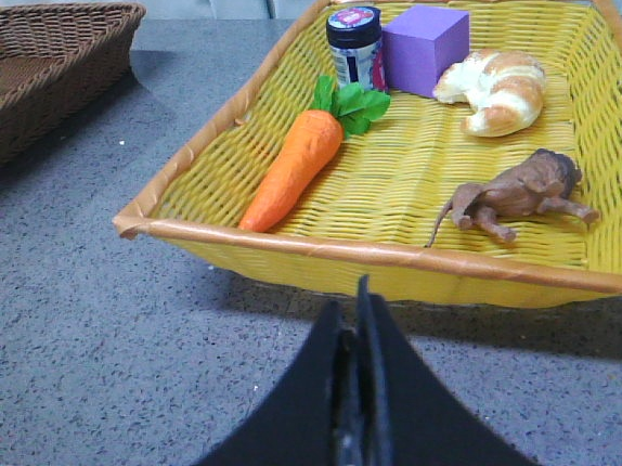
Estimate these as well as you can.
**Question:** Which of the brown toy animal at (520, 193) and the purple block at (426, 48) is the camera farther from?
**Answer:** the purple block

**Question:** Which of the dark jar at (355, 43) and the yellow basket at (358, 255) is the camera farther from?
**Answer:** the dark jar

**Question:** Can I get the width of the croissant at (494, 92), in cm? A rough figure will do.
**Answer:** 9 centimetres

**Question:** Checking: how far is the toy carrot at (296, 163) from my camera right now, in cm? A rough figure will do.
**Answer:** 38 centimetres

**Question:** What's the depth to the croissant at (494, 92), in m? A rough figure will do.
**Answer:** 0.43 metres

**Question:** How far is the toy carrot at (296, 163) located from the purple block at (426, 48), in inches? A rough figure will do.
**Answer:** 7 inches

